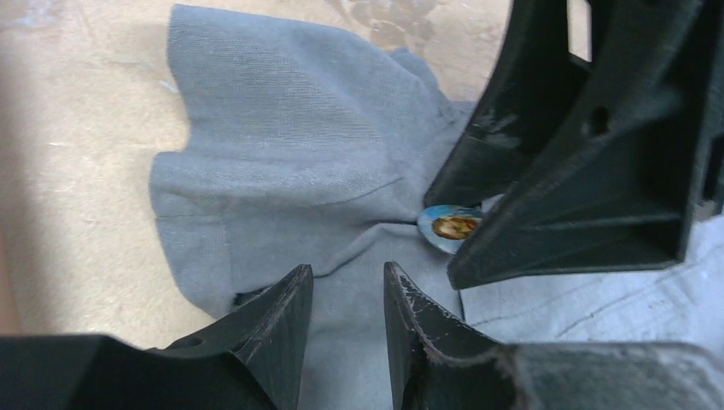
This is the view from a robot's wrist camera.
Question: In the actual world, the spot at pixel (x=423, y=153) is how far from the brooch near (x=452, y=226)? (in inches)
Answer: 2.4 in

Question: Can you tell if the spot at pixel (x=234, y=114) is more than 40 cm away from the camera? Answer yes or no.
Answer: no

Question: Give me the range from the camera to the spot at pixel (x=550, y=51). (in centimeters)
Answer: 14.8 cm

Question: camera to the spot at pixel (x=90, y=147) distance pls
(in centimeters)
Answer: 15.4 cm

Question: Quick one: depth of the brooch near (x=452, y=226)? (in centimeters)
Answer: 16.3 cm

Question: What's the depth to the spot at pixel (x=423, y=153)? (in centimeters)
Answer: 20.9 cm

